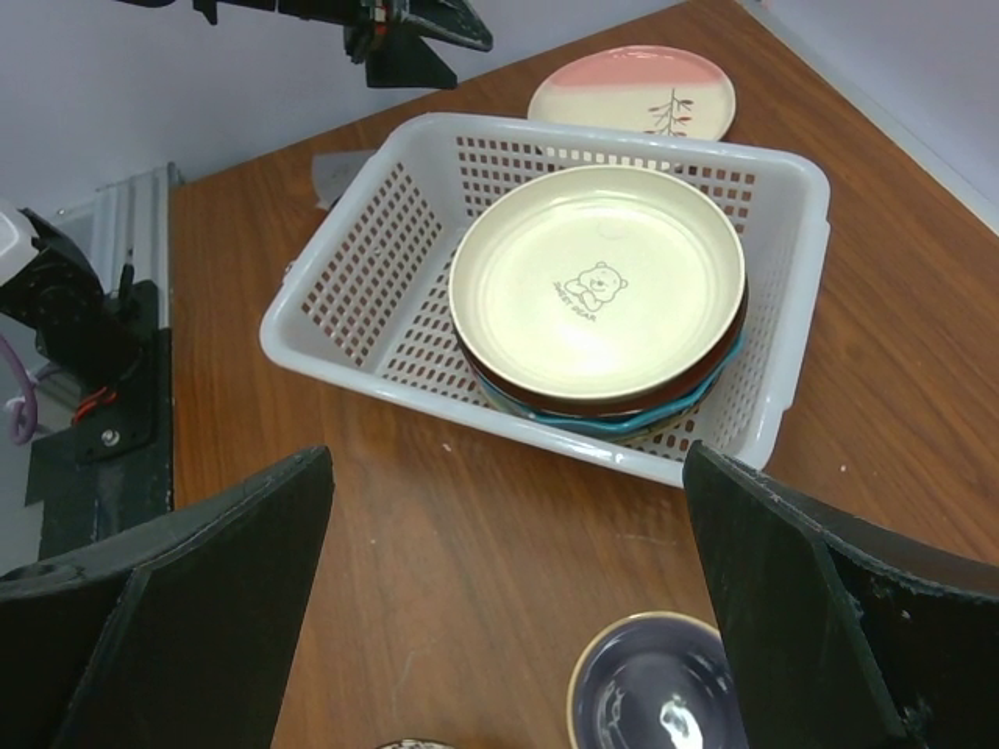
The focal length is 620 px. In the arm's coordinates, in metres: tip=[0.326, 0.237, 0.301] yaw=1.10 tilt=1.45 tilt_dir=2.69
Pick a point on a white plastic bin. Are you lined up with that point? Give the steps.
White plastic bin: pixel (359, 320)
Where the gripper would land, going straight down: (583, 656)
Gap right in the image: about -0.164 m
Gap up in the image: about 0.251 m
Image right, in the arm's axes = (cos(yaw), sin(yaw)) = (cos(1.10), sin(1.10)) = (0.454, 0.891)
Image up, in the arm's axes = (-sin(yaw), cos(yaw)) = (-0.891, 0.454)
Move = gap right * image right + gap up * image up = -0.164 * (0.454, 0.891) + 0.251 * (-0.891, 0.454) = (-0.298, -0.032) m
Target = tip + move = (0.326, 0.237) + (-0.298, -0.032) = (0.028, 0.205) m
Distance to move = sqrt((-0.298)^2 + (-0.032)^2) = 0.300 m
Lined up (within 0.02 m)? 0.300 >= 0.02, so no
